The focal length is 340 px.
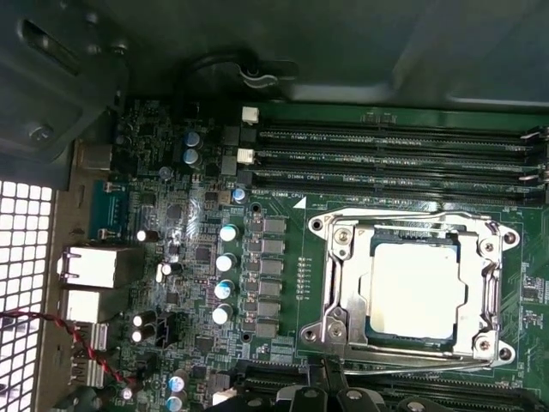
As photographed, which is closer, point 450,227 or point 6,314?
point 6,314

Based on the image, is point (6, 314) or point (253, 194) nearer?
point (6, 314)

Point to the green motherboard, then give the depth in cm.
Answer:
(283, 215), 17.6 cm

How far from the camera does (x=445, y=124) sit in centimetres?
17.0

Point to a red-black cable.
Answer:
(92, 353)

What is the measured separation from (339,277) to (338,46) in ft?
0.336

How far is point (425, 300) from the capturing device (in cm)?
16.0

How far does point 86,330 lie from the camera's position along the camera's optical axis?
16.5 cm

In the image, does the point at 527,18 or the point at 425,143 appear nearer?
the point at 527,18

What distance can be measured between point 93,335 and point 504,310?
0.200m

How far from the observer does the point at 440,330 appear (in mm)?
159

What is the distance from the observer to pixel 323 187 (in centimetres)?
17.4

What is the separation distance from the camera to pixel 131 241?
18.1cm

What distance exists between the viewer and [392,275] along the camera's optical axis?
16.2 cm

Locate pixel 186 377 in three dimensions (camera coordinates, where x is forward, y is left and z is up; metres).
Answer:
(0.172, 0.045, -0.085)

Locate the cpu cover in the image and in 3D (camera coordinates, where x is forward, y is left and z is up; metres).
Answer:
[345,284], at (0.166, -0.034, -0.036)

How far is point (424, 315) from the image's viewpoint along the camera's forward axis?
160mm

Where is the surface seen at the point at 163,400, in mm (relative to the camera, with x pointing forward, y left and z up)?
(175, 58, -99)

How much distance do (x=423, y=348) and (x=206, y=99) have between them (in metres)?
0.166
